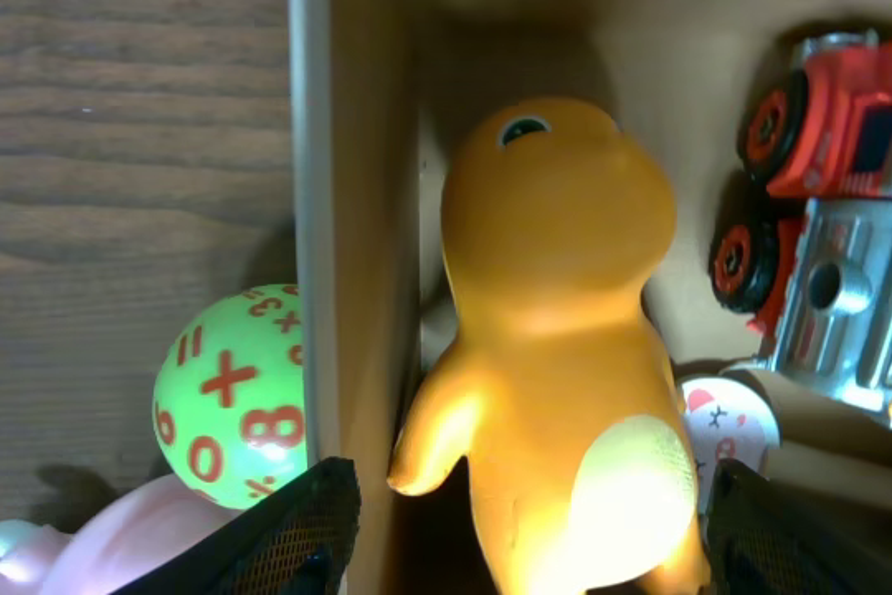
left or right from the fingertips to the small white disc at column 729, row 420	Right.
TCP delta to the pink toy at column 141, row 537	0.116 metres left; 0.065 metres down; 0.042 metres forward.
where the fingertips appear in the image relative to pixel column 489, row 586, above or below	Above.
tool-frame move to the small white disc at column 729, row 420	0.077 metres right; 0.055 metres down; 0.087 metres forward.
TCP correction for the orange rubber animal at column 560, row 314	0.010 metres right; 0.014 metres up.
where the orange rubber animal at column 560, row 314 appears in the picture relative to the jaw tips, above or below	Above.
